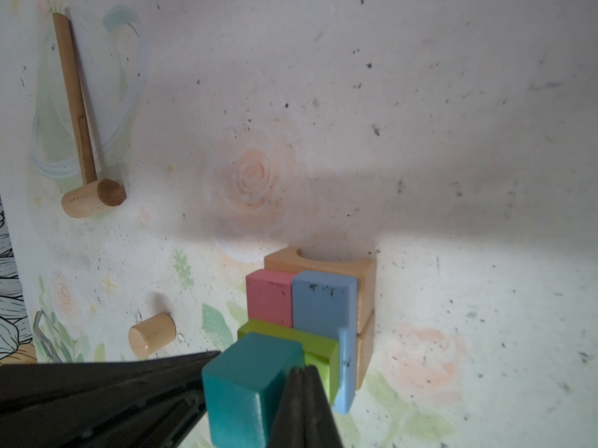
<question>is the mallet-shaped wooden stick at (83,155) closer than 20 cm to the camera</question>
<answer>No</answer>
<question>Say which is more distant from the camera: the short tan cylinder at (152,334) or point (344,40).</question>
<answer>The short tan cylinder at (152,334)</answer>
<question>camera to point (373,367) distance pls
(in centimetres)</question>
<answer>About 15.2 cm</answer>
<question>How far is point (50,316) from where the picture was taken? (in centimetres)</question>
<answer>About 40.4 cm</answer>
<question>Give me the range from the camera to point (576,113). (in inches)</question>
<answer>About 3.9 in</answer>
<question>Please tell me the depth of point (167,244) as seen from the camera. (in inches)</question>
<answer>About 9.2 in</answer>
